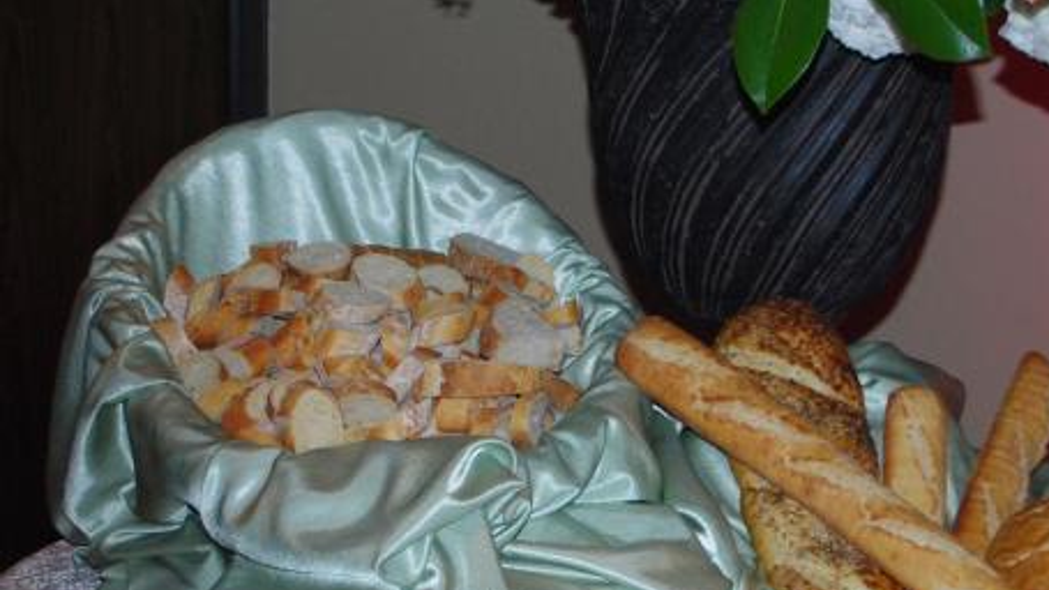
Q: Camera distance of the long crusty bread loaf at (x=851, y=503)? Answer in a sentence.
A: In this image, the depth of the long crusty bread loaf at (x=851, y=503) is roughly 229.4 cm.
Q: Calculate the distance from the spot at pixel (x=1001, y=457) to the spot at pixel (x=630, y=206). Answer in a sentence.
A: A string stretched from the spot at pixel (x=1001, y=457) to the spot at pixel (x=630, y=206) would measure 36.7 cm.
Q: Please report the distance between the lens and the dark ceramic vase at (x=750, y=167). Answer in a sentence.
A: The distance between the lens and the dark ceramic vase at (x=750, y=167) is 253.2 cm.
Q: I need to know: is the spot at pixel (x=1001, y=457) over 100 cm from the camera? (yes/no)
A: Yes.
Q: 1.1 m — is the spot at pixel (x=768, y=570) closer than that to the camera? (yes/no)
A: No.
